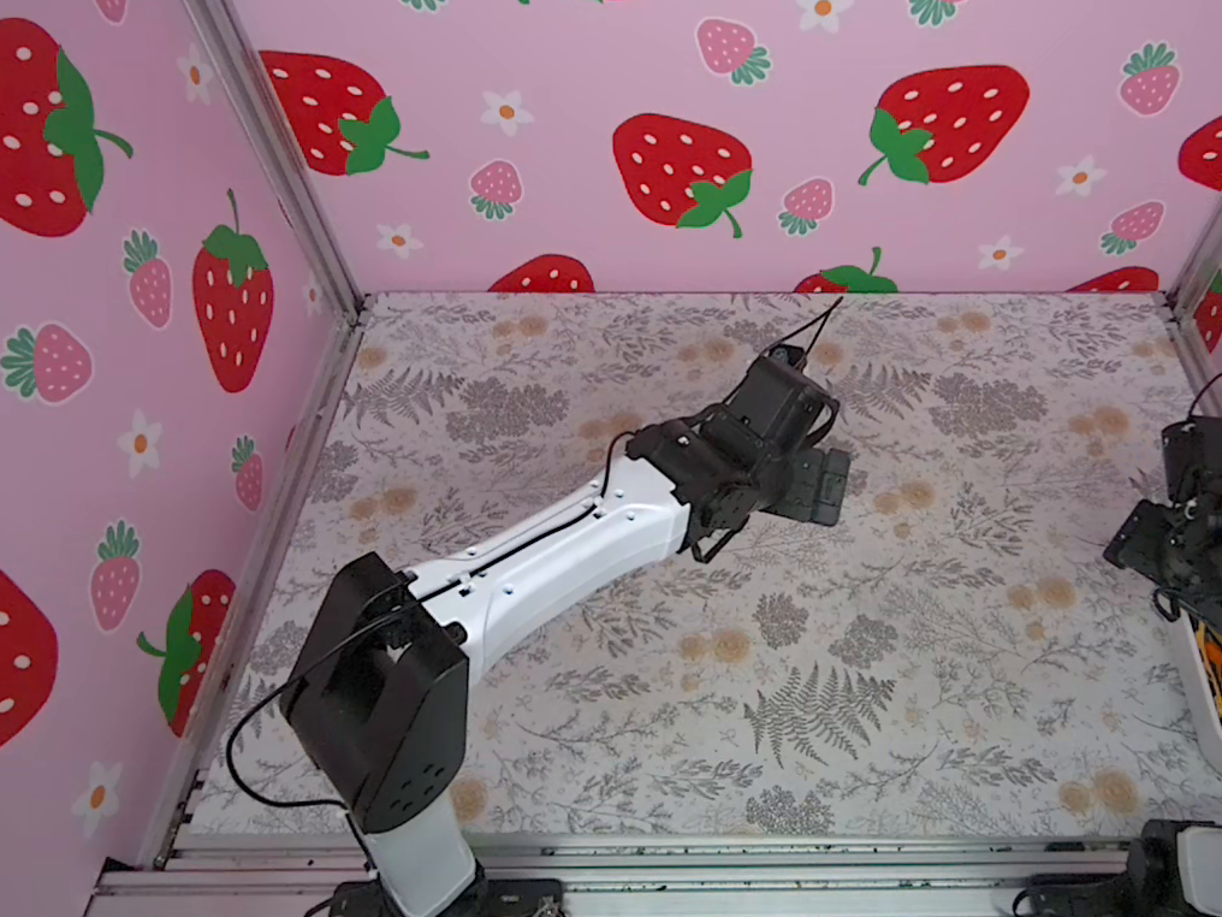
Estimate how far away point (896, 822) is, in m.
0.81
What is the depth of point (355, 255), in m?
1.21
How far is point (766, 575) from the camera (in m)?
0.97
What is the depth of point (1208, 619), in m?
0.75
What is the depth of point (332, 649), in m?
0.47
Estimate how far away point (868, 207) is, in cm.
116.6
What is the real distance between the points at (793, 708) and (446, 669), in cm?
51.7
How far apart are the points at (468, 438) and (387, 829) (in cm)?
64.6
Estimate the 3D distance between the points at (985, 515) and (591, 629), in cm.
46.5
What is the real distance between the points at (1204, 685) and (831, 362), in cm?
55.5
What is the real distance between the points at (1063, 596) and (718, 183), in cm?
64.2
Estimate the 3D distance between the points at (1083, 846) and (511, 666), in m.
0.58
